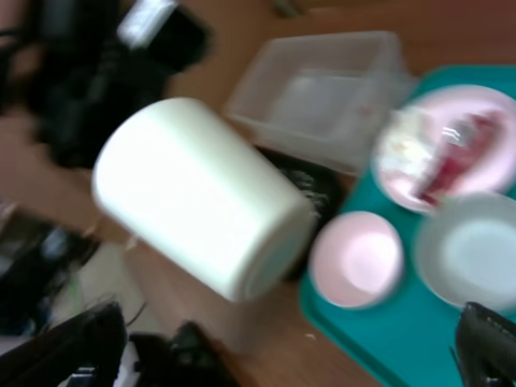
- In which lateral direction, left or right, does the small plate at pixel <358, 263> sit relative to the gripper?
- Right
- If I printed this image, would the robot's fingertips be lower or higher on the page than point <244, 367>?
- Higher
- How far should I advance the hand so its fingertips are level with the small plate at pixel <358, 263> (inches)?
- 12.2 in
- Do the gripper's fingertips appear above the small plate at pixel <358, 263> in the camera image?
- No
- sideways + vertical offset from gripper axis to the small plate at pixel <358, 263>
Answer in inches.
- 3.5 in to the right; 8.1 in down
